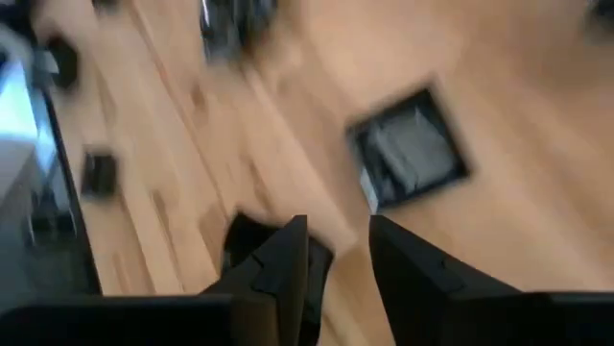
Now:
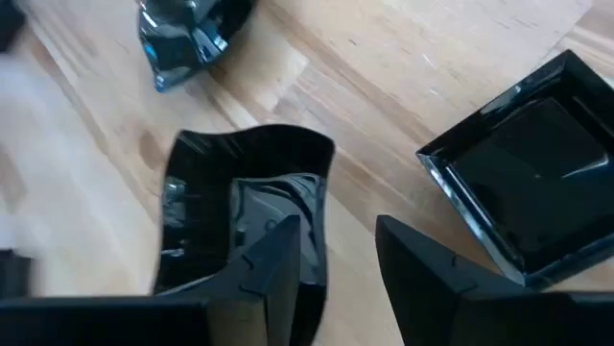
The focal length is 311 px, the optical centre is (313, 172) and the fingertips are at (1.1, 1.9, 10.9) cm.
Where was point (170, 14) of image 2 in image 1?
[220, 19]
